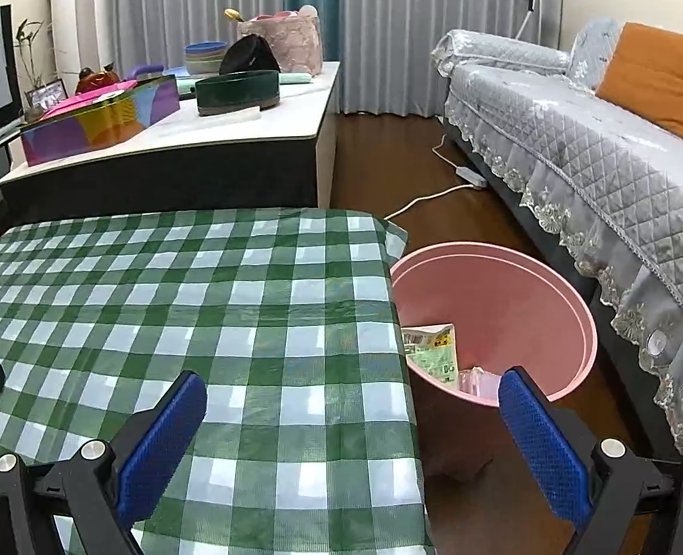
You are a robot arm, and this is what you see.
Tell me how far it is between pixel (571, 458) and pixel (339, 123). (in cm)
214.9
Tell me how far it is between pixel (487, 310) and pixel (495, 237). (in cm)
57.8
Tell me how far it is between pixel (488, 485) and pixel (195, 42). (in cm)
249.6
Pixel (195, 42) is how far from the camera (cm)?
177.9
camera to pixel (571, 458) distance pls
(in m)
0.062
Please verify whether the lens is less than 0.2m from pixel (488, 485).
no
